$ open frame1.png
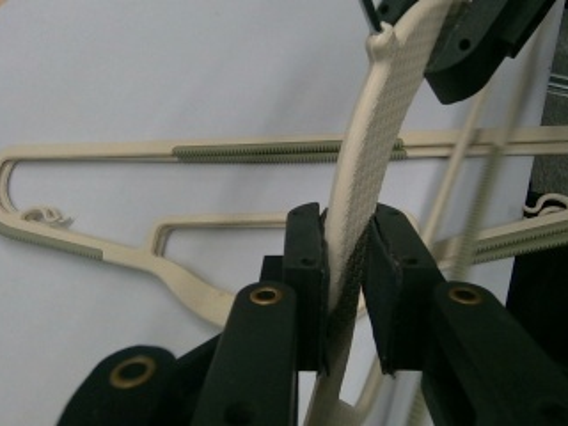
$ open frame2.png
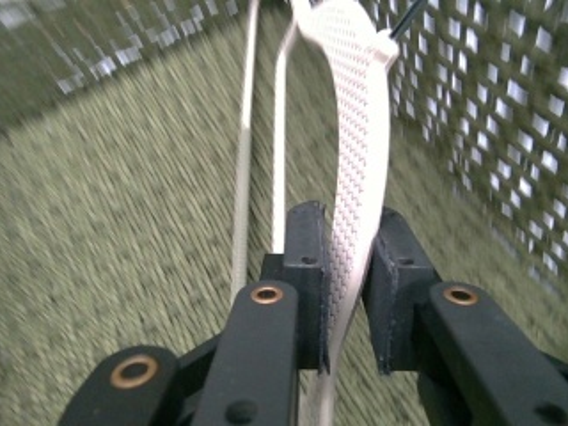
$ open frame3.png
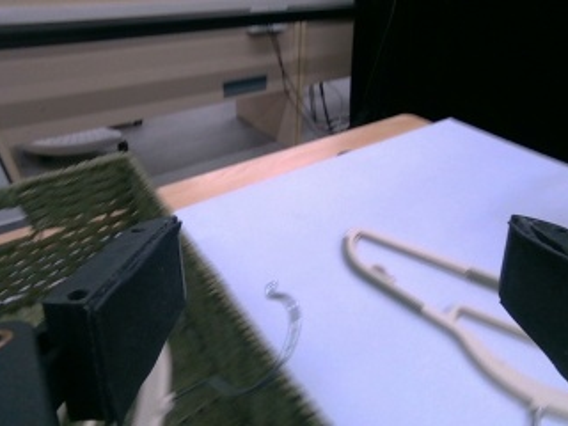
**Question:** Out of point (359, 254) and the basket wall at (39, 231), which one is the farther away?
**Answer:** Looks like point (359, 254).

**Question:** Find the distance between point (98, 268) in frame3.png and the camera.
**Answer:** Its depth is about 0.072 m.

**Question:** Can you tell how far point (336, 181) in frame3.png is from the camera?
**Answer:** I'd estimate 0.546 m.

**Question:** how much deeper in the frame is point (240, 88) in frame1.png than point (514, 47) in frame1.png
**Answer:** My estimate is 0.203 m.

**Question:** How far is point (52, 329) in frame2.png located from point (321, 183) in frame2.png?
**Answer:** Somewhere around 0.161 m.

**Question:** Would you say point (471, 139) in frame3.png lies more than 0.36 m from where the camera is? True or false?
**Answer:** True.

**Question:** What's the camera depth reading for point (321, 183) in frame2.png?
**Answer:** I'd estimate 0.219 m.

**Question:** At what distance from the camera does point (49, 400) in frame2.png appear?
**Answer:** Somewhere near 0.186 m.

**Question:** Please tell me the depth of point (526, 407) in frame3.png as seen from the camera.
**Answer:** Roughly 0.279 m from the viewpoint.

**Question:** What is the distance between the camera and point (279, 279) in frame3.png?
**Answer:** That's 0.387 m.

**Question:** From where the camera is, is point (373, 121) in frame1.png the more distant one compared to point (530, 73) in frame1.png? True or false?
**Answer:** False.

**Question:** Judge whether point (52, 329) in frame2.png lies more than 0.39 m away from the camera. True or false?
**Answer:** False.

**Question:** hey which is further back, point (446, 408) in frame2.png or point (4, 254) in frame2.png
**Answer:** Point (4, 254) in frame2.png is further.

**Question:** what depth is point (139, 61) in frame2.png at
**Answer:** It's about 0.282 m away.

